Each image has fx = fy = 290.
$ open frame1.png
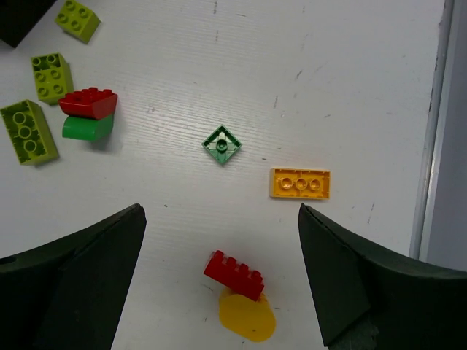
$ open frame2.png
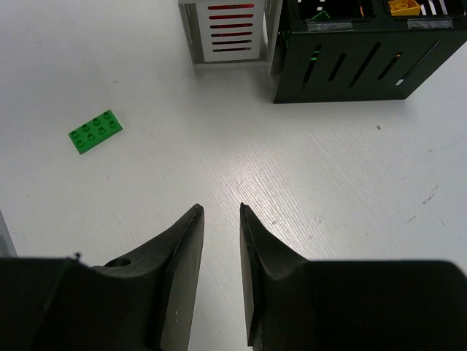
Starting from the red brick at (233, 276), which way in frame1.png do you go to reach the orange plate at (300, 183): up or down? up
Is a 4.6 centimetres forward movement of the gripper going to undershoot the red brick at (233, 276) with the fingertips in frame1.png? no
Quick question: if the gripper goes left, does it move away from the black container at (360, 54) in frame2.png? yes
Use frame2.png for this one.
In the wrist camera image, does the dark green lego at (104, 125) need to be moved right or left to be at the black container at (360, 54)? right
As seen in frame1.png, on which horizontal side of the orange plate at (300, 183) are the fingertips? left
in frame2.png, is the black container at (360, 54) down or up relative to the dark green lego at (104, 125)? up
